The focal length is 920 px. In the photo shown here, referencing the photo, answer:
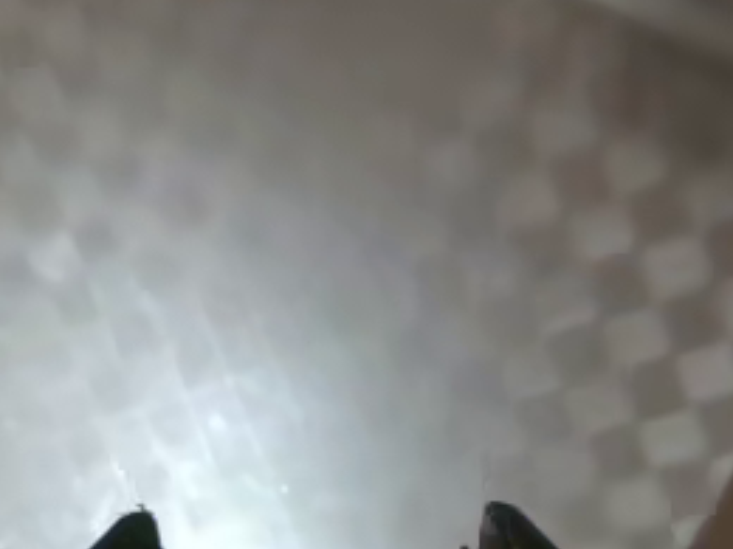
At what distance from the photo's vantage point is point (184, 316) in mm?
222

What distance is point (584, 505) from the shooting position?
0.22m

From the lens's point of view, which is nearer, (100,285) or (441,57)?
(441,57)

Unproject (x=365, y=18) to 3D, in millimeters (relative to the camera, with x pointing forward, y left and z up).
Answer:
(202, 1, 57)

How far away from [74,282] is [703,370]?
149mm

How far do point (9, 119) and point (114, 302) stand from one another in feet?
0.17

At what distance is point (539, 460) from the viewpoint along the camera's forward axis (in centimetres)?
21.6

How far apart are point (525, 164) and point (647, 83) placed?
3.0cm

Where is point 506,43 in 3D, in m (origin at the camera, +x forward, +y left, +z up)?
(0.199, -0.030, 0.050)

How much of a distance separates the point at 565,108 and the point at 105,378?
12.8 centimetres

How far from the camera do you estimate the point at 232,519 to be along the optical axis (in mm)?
231

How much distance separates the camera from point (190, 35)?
207 millimetres

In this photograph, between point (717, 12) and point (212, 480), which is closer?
point (717, 12)

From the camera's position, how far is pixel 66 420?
232 mm

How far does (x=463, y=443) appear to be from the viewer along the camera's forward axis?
0.22m

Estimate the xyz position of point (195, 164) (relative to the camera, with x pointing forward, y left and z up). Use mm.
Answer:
(214, 40, 26)

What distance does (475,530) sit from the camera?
222 mm

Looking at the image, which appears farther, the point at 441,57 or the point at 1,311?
the point at 1,311

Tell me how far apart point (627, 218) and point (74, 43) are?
133mm

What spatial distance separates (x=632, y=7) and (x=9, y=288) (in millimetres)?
161

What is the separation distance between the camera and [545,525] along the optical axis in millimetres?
219
